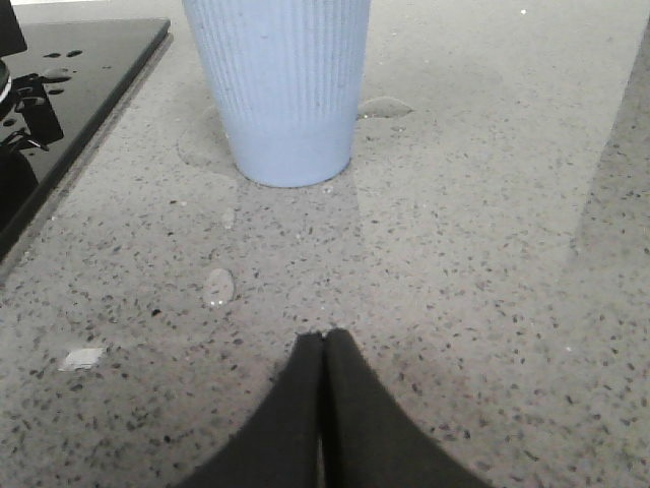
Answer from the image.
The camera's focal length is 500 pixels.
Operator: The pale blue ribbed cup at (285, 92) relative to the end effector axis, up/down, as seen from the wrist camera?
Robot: 5.4 cm up
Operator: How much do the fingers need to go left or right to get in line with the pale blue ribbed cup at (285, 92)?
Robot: 1.7 cm to the left
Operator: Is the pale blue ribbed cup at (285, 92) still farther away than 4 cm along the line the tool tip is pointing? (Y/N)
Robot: Y
